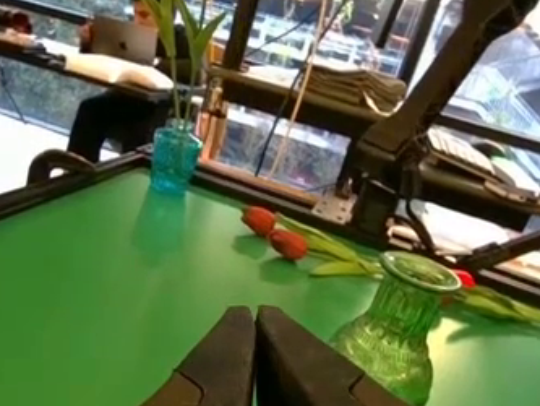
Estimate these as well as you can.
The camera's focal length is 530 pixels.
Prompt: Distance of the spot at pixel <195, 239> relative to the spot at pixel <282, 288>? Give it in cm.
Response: 12.9 centimeters

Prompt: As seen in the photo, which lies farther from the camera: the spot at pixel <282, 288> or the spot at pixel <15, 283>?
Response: the spot at pixel <282, 288>

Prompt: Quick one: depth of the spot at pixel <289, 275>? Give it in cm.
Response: 61.9 centimeters

